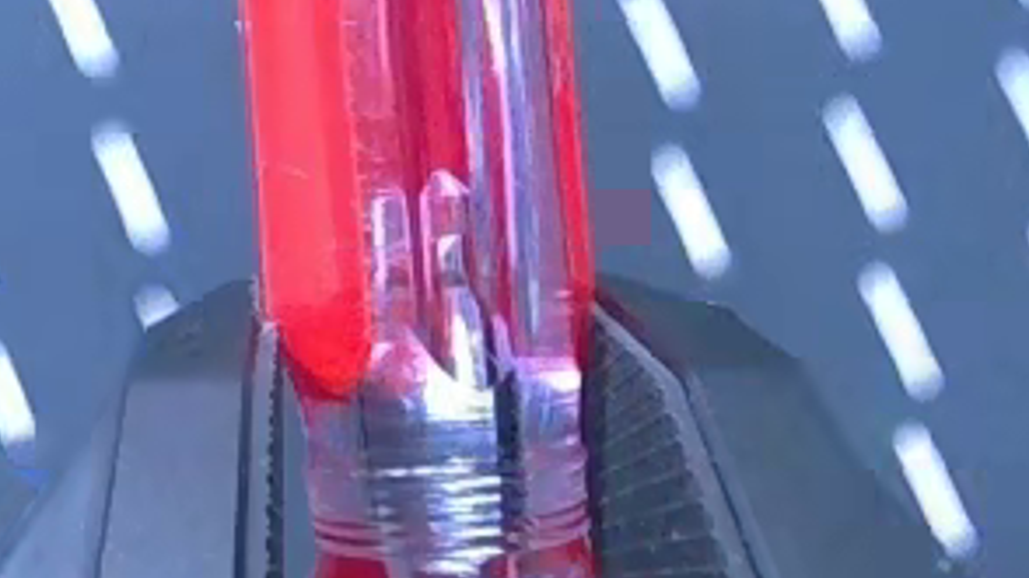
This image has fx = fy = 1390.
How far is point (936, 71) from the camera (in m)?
0.151
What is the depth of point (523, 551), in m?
0.091
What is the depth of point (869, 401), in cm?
15.5
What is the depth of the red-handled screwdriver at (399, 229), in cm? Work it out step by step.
Actual size ≈ 2.2 cm
Edges: (262, 240), (583, 216)
Size in pixels = √((583 - 262)² + (240 - 216)²) = 322 px
Distance from the camera = focal length × actual size / size in pixels = 1390 × 2.2 / 322 = 9.5 cm
